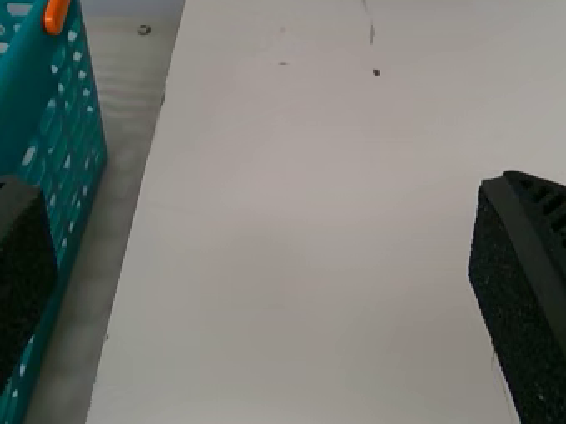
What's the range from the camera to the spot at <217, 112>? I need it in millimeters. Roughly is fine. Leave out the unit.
378
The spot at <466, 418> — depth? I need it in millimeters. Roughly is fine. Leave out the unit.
280
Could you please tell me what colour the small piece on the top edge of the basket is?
The small piece on the top edge of the basket is orange.
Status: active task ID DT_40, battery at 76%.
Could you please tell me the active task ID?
It is DT_40.
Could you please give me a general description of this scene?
The view looks down on a mostly empty, pale flat surface with a few small dark marks near the top. Part of a teal basket with holes in its side is at the left, and two black gripper fingers come in from the left and right edges.
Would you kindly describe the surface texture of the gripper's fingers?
The inner faces of the gripper's fingers look rough and grainy.
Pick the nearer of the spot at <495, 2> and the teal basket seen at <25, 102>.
teal basket seen at <25, 102>
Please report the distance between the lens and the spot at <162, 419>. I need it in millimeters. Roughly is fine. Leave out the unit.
285
